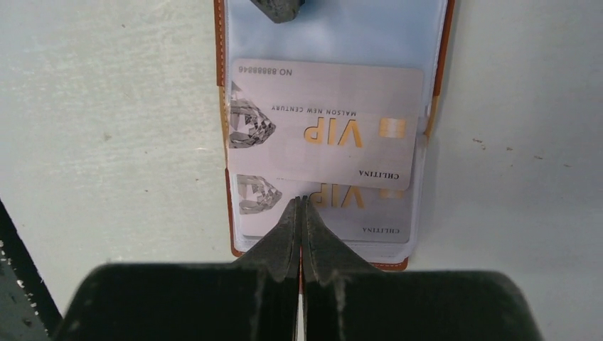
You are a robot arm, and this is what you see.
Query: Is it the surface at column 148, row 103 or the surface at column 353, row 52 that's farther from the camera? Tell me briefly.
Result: The surface at column 148, row 103, I'd say.
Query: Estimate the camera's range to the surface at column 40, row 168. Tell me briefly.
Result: Its depth is about 182 millimeters.
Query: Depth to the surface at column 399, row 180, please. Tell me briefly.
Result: The surface at column 399, row 180 sits about 146 millimeters away.
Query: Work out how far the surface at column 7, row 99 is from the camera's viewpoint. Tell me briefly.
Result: Somewhere near 168 millimeters.
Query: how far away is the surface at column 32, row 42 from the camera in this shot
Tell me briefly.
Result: The camera is 155 millimeters from the surface at column 32, row 42.
